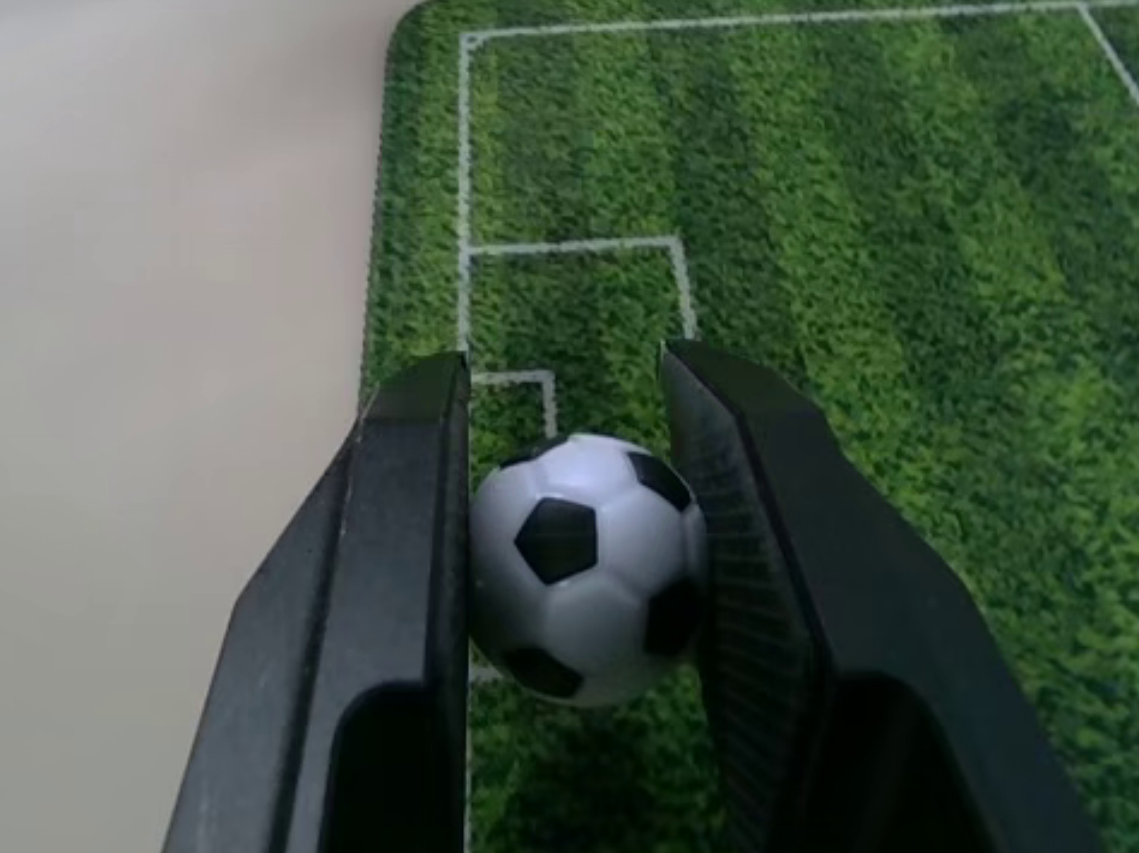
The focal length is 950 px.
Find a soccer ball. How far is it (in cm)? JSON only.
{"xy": [587, 525], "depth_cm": 7.7}
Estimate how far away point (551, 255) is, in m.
0.133
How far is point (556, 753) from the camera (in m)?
0.095
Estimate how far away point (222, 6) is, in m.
0.174
